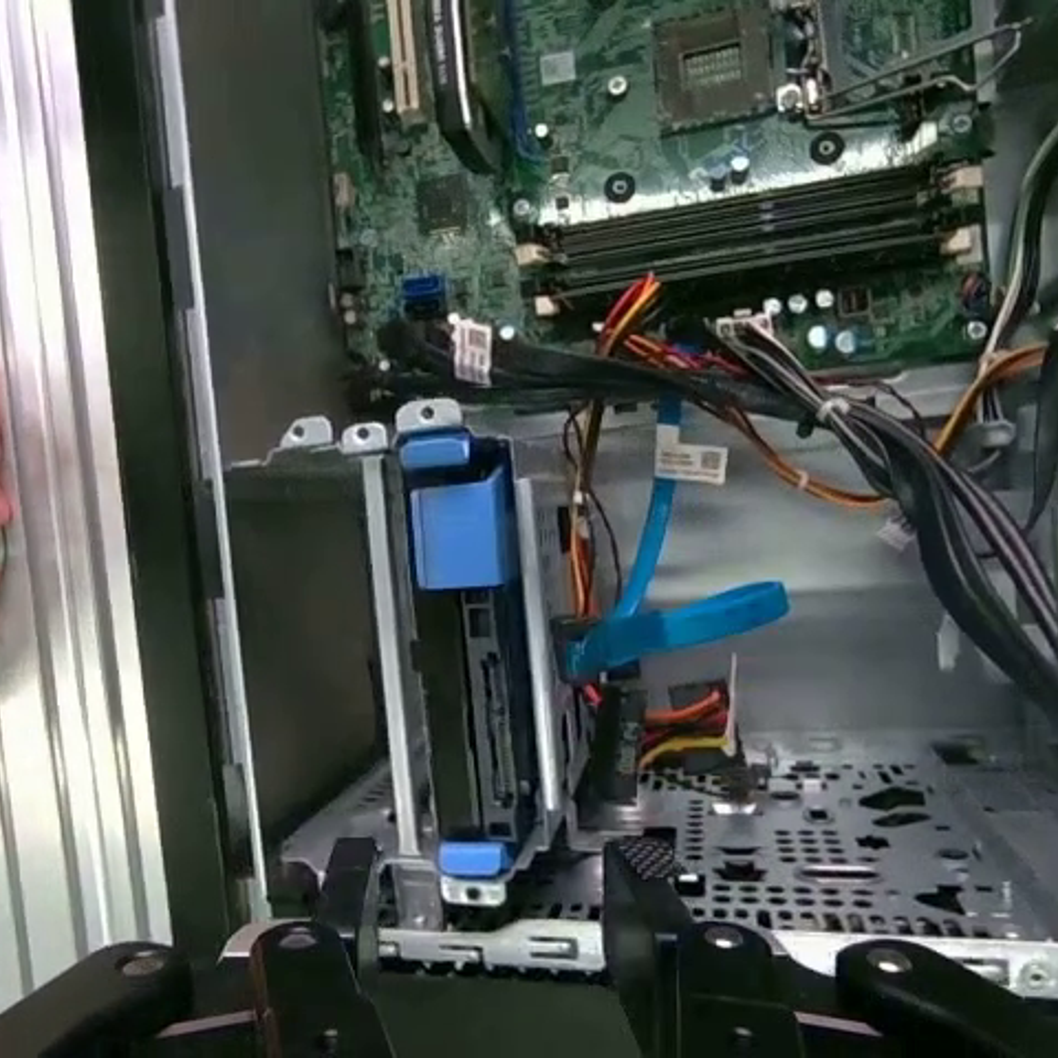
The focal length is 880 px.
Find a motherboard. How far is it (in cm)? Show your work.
Position in the image: (768, 155)
Endpoints: (333, 186), (981, 186)
Span in pixels = 981 - 333 = 648 px
True span ≈ 24.1 cm
Depth = focal length * true span / span in pixels = 880 * 24.1 / 648 = 32.7 cm
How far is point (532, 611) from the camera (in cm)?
22.8
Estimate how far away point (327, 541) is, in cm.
35.0
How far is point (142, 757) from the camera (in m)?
0.445
